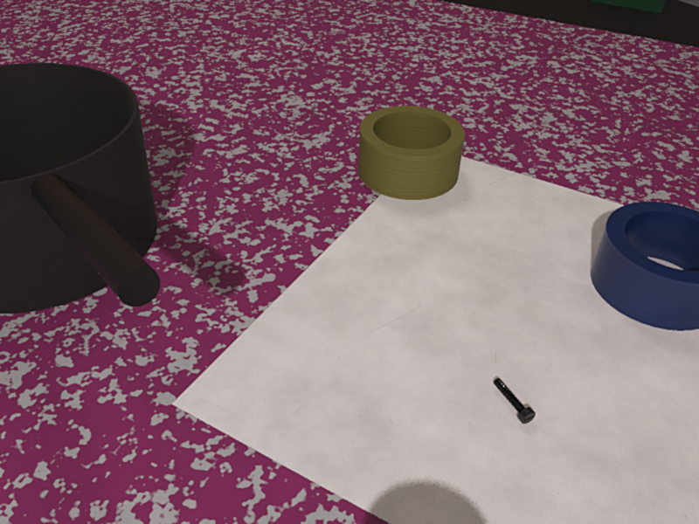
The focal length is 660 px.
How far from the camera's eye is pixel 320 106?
779 mm

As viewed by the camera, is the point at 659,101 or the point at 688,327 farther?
the point at 659,101

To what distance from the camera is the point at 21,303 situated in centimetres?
49.5

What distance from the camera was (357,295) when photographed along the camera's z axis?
1.722 ft

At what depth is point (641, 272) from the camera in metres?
0.488

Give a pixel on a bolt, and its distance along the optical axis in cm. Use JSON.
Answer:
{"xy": [520, 408], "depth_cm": 43.4}

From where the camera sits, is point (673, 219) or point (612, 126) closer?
point (673, 219)

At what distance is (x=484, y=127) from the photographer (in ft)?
2.456

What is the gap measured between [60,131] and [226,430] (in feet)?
1.162

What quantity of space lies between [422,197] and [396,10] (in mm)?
529

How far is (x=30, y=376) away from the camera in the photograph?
45.3cm

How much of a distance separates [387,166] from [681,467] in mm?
344

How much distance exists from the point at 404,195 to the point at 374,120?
0.275 ft

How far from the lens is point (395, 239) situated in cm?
58.2

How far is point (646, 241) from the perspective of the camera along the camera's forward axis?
22.17 inches

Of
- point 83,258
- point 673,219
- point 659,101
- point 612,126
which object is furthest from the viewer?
point 659,101

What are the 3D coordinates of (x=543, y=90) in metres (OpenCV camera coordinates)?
(0.245, -0.216, 0.829)

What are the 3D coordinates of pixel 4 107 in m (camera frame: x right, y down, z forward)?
(-0.308, -0.138, 0.589)
